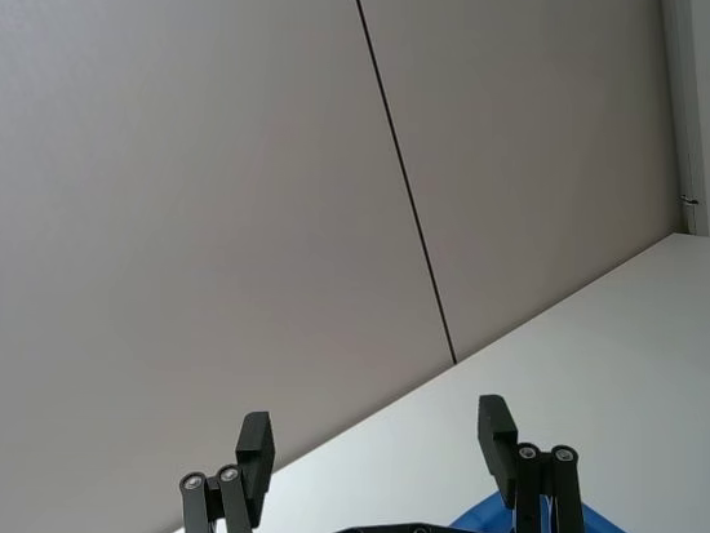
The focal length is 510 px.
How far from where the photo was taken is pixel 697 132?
67.6 centimetres

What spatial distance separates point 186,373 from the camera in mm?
471

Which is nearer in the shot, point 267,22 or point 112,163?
point 112,163

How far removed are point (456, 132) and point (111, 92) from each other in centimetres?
34.7

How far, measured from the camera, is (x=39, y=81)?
381mm

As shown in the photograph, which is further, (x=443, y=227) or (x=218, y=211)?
(x=443, y=227)

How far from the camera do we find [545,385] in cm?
52.6

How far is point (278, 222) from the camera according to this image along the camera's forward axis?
487 mm

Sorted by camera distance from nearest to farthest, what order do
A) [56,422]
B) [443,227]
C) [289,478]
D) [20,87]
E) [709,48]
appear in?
[20,87] → [56,422] → [289,478] → [443,227] → [709,48]

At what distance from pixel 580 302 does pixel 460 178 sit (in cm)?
24.3

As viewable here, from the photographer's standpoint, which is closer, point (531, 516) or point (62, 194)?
point (531, 516)

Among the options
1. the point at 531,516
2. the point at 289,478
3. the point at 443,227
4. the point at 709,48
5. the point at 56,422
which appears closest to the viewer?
the point at 531,516

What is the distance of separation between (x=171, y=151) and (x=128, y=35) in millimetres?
96

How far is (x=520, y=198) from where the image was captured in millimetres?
621

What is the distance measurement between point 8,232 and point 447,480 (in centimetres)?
41.0

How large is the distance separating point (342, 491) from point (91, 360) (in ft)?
0.816

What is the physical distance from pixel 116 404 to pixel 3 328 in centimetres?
11.0

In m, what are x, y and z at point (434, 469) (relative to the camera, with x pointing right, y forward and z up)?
(0.072, 0.463, -0.182)

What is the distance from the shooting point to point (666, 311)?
1.922 feet

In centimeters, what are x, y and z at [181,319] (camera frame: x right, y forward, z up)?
(-15.7, 46.1, -4.8)

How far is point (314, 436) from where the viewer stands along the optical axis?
0.544 meters

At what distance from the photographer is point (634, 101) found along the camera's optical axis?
2.232 feet

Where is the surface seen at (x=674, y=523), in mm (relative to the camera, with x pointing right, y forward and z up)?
(220, 352, -177)
